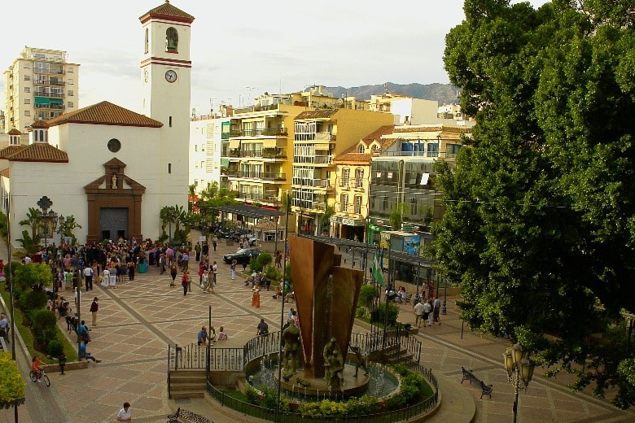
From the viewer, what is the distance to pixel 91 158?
144ft

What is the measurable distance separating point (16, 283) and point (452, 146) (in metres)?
28.3

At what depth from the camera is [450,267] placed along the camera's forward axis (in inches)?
657

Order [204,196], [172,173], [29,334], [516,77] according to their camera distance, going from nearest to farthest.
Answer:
1. [516,77]
2. [29,334]
3. [172,173]
4. [204,196]

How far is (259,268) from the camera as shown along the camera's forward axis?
34.4 m

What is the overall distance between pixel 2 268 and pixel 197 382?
61.8ft

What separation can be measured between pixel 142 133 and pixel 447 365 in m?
31.1

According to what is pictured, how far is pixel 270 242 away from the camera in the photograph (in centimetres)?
4831

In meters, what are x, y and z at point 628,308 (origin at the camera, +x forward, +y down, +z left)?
(16.58, 2.52, -8.05)

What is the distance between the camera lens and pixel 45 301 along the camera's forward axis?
24.1m

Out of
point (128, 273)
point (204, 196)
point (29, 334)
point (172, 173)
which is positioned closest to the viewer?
point (29, 334)

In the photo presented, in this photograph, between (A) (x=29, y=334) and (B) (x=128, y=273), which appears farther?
(B) (x=128, y=273)

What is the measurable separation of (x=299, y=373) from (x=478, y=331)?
531 cm

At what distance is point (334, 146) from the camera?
179ft

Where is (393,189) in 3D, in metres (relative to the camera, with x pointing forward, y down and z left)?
(46.06, -1.61, -5.48)

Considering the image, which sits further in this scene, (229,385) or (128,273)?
(128,273)

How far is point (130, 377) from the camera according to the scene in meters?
19.2

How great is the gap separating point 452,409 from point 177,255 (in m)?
25.5

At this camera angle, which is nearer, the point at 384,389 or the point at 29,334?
the point at 384,389

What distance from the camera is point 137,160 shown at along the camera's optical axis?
45.5 m

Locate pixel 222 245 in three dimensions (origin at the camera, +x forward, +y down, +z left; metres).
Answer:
(48.15, 2.57, 7.20)

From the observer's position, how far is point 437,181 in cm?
1758

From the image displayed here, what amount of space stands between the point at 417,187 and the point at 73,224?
75.7ft
